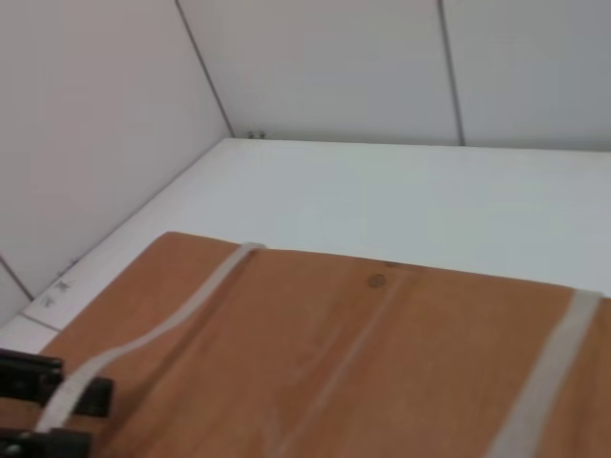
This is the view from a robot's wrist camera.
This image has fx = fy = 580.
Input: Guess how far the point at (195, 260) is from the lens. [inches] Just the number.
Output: 28.2
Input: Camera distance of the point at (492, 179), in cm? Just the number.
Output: 66.6
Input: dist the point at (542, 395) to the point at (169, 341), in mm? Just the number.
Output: 364
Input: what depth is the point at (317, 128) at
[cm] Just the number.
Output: 88.7
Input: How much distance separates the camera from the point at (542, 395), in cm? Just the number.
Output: 42.9
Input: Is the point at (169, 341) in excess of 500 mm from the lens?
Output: Yes.
